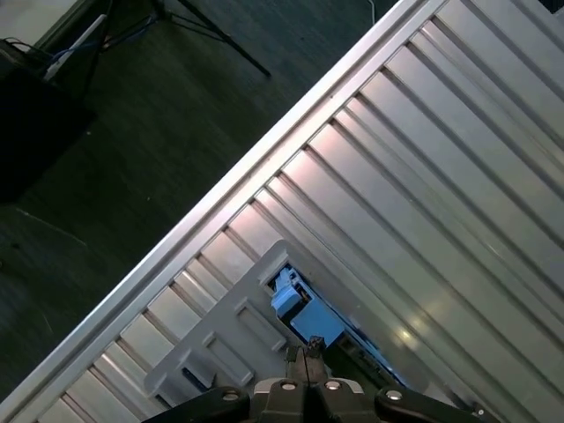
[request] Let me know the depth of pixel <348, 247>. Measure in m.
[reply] 0.366 m
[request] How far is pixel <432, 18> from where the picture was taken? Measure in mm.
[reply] 375 mm
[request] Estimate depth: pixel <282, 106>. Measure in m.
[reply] 1.193 m
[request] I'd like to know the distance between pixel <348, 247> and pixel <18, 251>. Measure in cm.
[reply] 125.0 cm
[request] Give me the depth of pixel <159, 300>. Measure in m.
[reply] 0.359 m
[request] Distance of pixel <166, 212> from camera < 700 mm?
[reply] No
